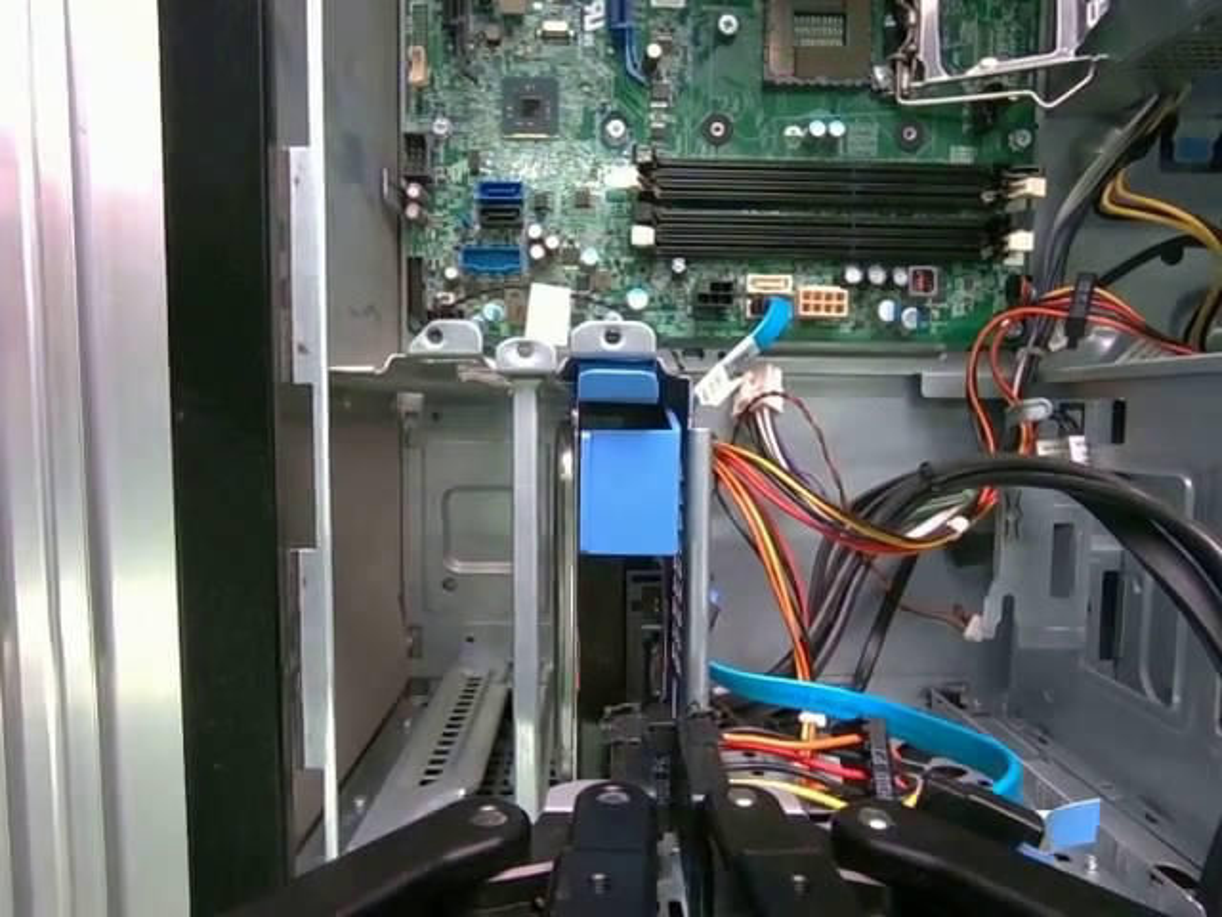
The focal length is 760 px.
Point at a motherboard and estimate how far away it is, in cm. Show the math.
Location: (676, 161)
Endpoints: (401, 173), (1032, 173)
Apparent span = 1032 − 401 = 631 px
Actual span ≈ 23.5 cm
Depth = focal length × actual span / apparent span = 760 × 23.5 / 631 = 28.3 cm
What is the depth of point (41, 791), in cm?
31.9
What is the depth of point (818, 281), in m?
0.29
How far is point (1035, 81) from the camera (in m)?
0.28
